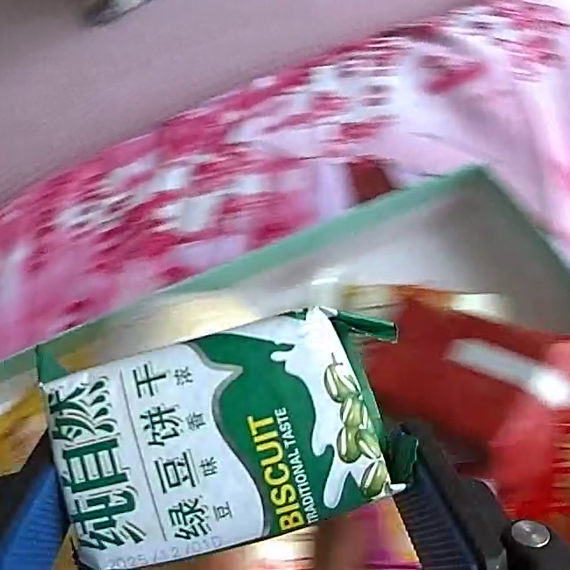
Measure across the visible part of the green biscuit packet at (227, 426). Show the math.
True size ≈ 3.9 cm
Edge pixels: (214, 334), (245, 543)
Size in pixels = √((245 - 214)² + (543 - 334)²) = 211 px
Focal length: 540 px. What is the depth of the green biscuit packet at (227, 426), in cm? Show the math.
Depth = focal length × true size / size in pixels = 540 × 3.9 / 211 = 10.0 cm
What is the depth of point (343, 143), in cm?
31.3
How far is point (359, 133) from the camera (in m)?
0.314
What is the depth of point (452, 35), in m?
0.333
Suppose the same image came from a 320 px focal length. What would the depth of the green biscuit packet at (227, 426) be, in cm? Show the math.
Depth = focal length × true size / size in pixels = 320 × 3.9 / 211 = 5.9 cm
